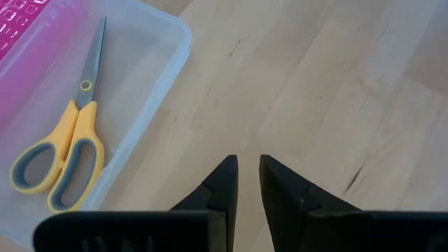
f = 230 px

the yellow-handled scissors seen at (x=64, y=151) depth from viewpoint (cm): 20.2
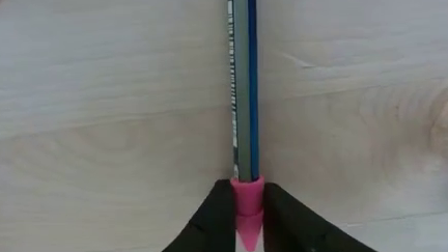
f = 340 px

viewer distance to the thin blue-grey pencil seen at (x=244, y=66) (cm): 9.3
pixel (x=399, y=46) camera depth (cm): 9.5
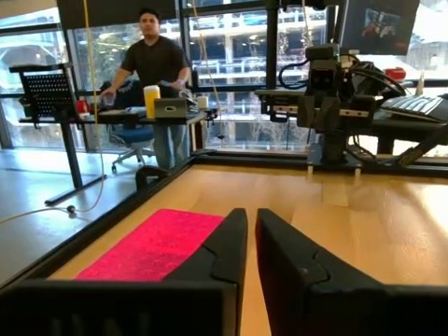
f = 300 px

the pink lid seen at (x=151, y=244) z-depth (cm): 33.8
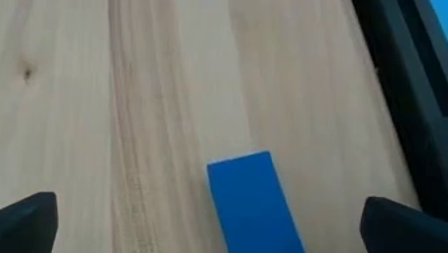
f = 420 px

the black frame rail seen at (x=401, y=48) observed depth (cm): 16.3
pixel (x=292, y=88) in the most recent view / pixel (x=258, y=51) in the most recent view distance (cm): 1.9
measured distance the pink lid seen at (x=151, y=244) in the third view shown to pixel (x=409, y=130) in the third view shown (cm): 83.9
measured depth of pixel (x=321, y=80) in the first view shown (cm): 22.8
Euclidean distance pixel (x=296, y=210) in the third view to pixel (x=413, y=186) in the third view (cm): 28.8
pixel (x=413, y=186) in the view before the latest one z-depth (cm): 63.5
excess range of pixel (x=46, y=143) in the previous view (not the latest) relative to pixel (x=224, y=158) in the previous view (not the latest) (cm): 385.6
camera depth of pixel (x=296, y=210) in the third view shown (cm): 54.6
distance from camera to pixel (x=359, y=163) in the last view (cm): 14.5
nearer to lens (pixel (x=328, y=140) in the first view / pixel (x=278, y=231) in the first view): pixel (x=278, y=231) in the first view
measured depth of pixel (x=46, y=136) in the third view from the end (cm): 10.4
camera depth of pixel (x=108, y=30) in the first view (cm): 24.4
